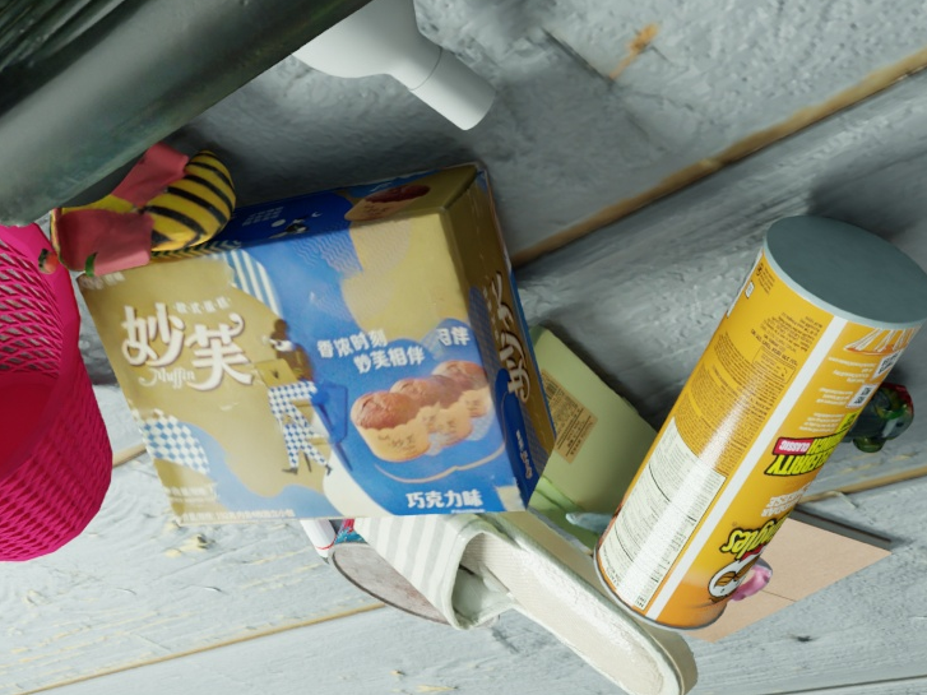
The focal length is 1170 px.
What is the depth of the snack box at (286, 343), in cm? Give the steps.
Endpoints: (122, 394), (525, 316)
Physical size ≈ 20.7 cm
Apparent size = sqrt((525 - 122)^2 + (394 - 316)^2) = 410 px
Distance from the camera = focal length * physical size / apparent size = 1170 * 20.7 / 410 = 59.1 cm
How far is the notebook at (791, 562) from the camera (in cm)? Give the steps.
Endpoints: (685, 634), (879, 535)
Physical size ≈ 15.5 cm
Apparent size = sqrt((879 - 685)^2 + (634 - 535)^2) = 218 px
Distance from the camera = focal length * physical size / apparent size = 1170 * 15.5 / 218 = 83.2 cm
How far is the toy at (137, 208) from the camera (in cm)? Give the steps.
Endpoints: (66, 268), (224, 165)
Physical size ≈ 9.1 cm
Apparent size = sqrt((224 - 66)^2 + (268 - 165)^2) = 189 px
Distance from the camera = focal length * physical size / apparent size = 1170 * 9.1 / 189 = 56.3 cm
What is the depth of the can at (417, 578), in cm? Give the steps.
Endpoints: (332, 539), (500, 535)
Physical size ≈ 12.1 cm
Apparent size = sqrt((500 - 332)^2 + (539 - 535)^2) = 168 px
Distance from the camera = focal length * physical size / apparent size = 1170 * 12.1 / 168 = 84.3 cm
